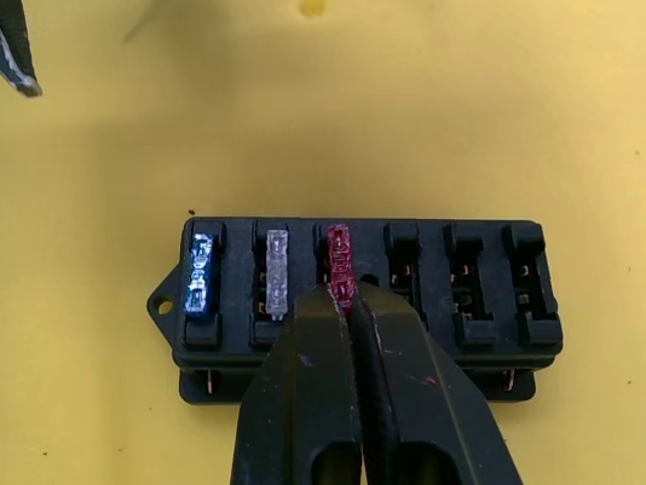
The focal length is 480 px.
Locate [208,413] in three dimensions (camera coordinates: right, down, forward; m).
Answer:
(-0.030, 0.044, 0.121)

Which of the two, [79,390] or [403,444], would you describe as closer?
[403,444]

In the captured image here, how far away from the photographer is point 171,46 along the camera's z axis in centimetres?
16.5

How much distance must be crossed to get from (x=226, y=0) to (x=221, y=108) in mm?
48

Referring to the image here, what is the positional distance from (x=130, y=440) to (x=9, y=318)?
0.05 m

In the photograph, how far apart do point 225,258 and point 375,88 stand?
8.6 cm

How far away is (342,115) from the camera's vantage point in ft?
0.53

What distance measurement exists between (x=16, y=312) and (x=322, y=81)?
0.393 feet

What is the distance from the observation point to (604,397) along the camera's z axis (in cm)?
13.1

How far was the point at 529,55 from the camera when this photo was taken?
0.582 ft

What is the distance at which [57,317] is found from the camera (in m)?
0.13

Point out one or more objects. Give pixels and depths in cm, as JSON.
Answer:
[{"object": "blue fuse", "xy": [200, 275], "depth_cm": 11.2}, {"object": "fuse box", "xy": [370, 250], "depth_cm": 12.3}, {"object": "red fuse", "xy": [336, 255], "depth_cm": 10.8}, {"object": "grey fuse", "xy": [277, 272], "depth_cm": 11.4}]

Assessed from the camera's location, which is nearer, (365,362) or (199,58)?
(365,362)

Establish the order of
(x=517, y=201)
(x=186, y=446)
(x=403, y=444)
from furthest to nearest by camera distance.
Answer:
1. (x=517, y=201)
2. (x=186, y=446)
3. (x=403, y=444)

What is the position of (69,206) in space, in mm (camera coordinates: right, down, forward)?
(-76, -11, 138)

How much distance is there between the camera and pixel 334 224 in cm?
12.3

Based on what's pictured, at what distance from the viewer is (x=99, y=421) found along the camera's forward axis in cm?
11.8

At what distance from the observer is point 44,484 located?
112 millimetres
